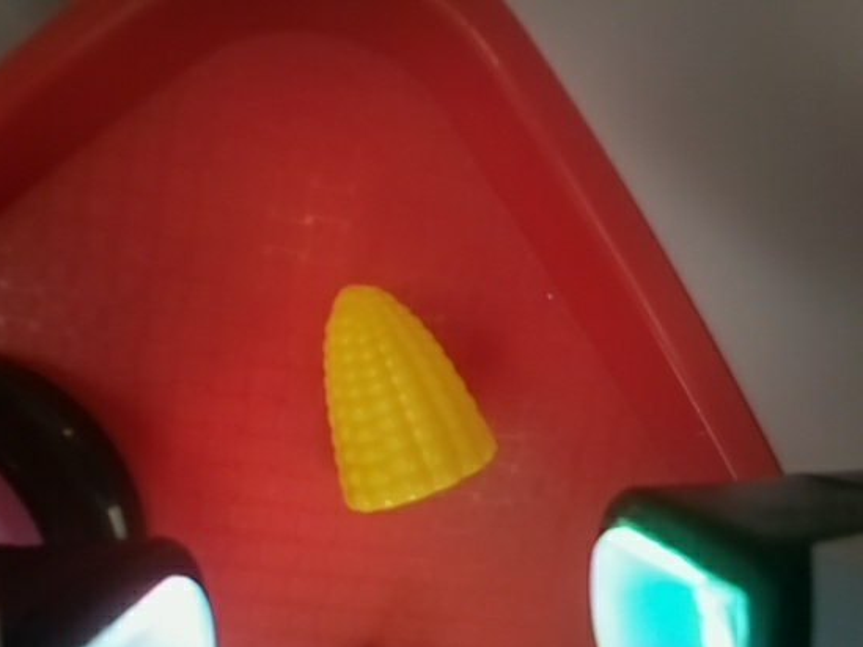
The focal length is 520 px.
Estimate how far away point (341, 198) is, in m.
0.114
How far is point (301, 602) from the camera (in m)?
0.121
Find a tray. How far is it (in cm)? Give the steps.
Location: (164, 184)
Edge pixels: (143, 498), (613, 172)
Span in the image = √((613 - 143)² + (498 - 172)²) = 572 px
Actual span ≈ 12.8 cm
Depth = focal length · actual span / span in the image = 520 · 12.8 / 572 = 11.6 cm
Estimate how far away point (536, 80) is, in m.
0.109
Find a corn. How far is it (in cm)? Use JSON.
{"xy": [409, 431], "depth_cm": 9.3}
